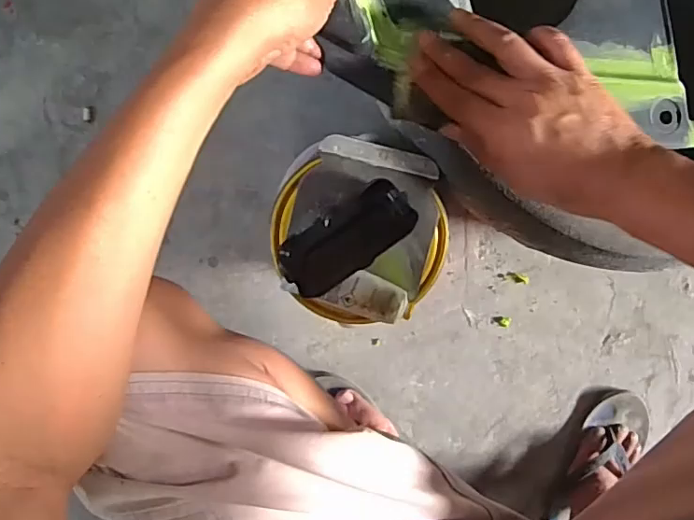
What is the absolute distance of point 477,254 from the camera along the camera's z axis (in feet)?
2.144

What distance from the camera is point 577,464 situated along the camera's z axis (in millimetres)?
677

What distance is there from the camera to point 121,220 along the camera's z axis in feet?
0.797

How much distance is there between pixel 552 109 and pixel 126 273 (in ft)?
0.846

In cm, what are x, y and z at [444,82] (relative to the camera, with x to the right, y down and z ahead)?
(6.5, -11.9, 37.0)

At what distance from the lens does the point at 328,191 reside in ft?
1.526

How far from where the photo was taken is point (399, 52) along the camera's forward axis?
38.6 centimetres

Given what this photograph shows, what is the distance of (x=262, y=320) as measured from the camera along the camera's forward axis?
663 mm

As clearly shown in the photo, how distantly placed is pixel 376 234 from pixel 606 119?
0.651ft

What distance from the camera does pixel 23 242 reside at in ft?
0.759

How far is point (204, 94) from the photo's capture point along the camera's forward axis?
25.8cm

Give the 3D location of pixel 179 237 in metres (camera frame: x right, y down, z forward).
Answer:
(-0.195, -0.023, 0.649)

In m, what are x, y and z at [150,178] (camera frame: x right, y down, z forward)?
(-0.090, -0.035, 0.250)

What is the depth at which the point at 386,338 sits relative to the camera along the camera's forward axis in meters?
0.667
